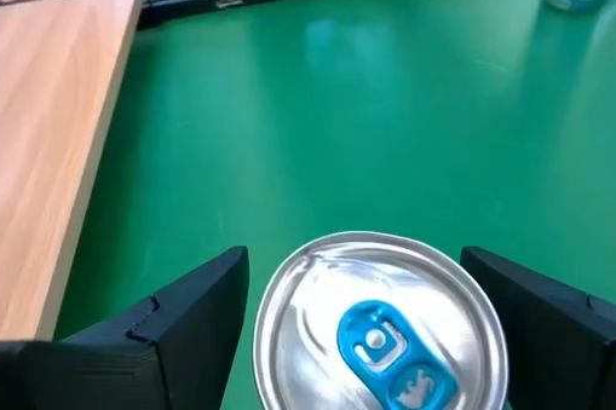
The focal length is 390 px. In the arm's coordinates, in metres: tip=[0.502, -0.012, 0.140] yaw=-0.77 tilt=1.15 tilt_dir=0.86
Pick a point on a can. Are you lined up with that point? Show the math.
Can: pixel (378, 335)
Going straight down, the gripper lands at: (354, 263)
Offset right in the image ≈ 0.005 m
Offset up in the image ≈ -0.026 m
Image right, in the arm's axes = (cos(yaw), sin(yaw)) = (cos(-0.77), sin(-0.77)) = (0.718, -0.696)
Image up, in the arm's axes = (-sin(yaw), cos(yaw)) = (0.696, 0.718)
Move = offset right × image right + offset up × image up = 0.005 × (0.718, -0.696) + (-0.026) × (0.696, 0.718) = (-0.015, -0.022) m
Goal = tip + move = (0.502, -0.012) + (-0.015, -0.022) = (0.487, -0.034) m
Length of the move = √((-0.015)² + (-0.022)²) = 0.027 m
Lined up (within 0.02 m)? 0.027 ≥ 0.02, so no
